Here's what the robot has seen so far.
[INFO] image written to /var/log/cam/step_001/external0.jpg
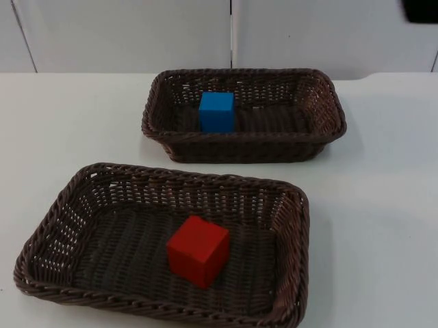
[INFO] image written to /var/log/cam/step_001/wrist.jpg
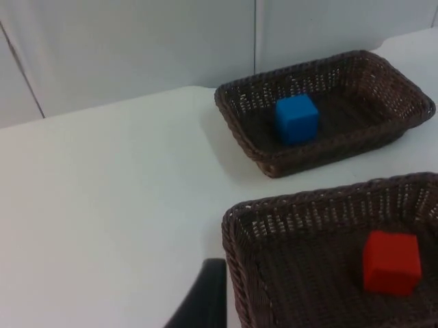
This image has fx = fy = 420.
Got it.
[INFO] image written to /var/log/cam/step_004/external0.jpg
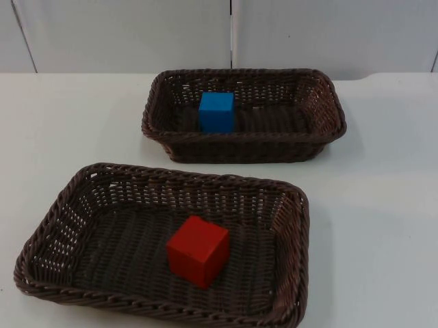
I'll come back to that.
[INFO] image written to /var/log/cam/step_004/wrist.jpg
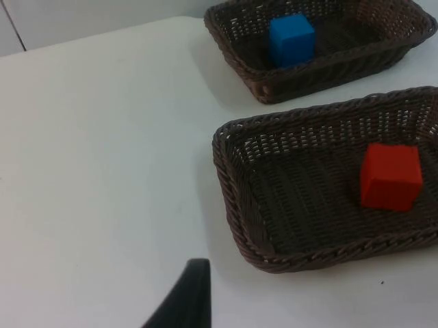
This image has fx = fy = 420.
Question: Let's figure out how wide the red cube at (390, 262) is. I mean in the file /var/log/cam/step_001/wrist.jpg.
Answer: ~2.4in.

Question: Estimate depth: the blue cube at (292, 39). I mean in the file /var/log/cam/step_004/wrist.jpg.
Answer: ~22.5in.

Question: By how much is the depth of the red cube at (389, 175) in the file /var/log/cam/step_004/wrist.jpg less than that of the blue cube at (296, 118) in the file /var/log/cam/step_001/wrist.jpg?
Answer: 7.3in.

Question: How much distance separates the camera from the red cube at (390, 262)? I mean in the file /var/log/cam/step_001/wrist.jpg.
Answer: ~17.4in.

